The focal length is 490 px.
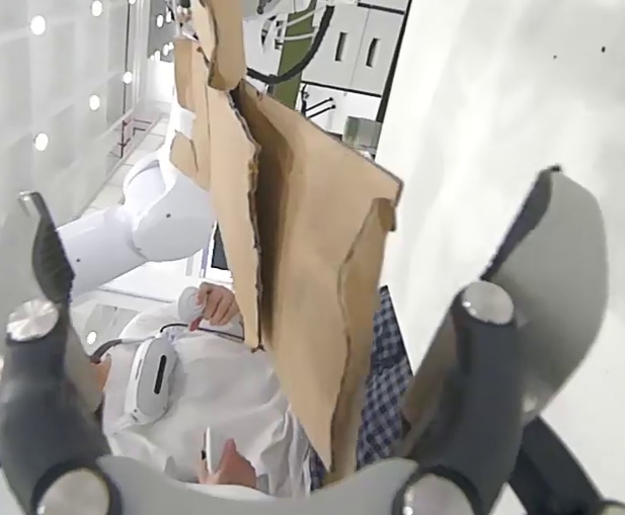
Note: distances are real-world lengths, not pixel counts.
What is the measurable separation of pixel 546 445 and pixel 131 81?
5965mm

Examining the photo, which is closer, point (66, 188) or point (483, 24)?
point (483, 24)

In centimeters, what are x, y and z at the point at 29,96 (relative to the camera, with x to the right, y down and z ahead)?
(-256.1, -144.7, 408.7)

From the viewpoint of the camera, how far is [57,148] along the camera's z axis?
463.6cm

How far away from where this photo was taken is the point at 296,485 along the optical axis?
35.16 inches

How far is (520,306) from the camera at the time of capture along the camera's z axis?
8.3 centimetres

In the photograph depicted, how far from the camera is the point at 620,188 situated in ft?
0.771

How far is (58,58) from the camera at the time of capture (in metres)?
4.244

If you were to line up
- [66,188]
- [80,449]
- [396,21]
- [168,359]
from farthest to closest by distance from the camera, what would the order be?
1. [66,188]
2. [396,21]
3. [168,359]
4. [80,449]

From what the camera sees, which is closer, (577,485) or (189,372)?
(577,485)

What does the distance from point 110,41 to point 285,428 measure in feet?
16.960

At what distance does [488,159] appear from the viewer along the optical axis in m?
0.365

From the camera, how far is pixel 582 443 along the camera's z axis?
0.257m

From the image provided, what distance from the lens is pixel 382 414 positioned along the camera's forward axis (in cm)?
75.9

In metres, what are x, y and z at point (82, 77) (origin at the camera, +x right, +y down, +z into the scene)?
(-2.346, -1.844, 4.630)

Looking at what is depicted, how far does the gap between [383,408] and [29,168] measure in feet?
15.390

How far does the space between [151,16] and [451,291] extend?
18.274ft
